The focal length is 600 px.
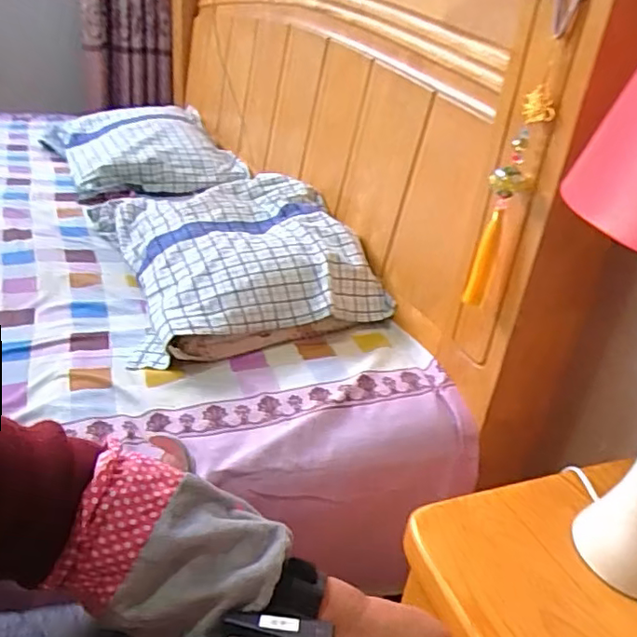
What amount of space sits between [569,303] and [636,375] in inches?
5.12

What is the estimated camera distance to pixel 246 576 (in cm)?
38.2

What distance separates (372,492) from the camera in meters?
0.733

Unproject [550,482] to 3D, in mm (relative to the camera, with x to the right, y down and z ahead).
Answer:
(239, 169, 612)

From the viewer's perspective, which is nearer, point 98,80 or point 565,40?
point 565,40

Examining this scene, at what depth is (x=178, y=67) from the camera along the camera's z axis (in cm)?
204.4

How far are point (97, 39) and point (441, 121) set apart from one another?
1719 mm

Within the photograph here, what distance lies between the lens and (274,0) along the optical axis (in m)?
1.303

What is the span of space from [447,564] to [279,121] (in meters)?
1.248

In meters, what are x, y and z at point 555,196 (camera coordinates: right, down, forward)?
(0.254, -0.130, 0.639)

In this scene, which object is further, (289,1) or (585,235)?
(289,1)

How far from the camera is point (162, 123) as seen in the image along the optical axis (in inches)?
60.29

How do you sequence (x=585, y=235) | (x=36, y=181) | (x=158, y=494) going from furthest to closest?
(x=36, y=181) → (x=585, y=235) → (x=158, y=494)

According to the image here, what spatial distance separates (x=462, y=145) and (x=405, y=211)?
15.5 centimetres

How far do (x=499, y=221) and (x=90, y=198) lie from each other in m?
0.966

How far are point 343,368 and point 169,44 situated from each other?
5.581 feet

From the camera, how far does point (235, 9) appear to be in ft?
4.853

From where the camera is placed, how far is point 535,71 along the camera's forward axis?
2.009 ft

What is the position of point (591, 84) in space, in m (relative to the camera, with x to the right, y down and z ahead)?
(0.269, -0.231, 0.586)

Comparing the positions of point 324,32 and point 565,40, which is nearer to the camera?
point 565,40

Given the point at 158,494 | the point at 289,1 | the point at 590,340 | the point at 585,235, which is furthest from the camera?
the point at 289,1

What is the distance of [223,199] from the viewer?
1124 millimetres

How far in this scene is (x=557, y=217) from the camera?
640 millimetres
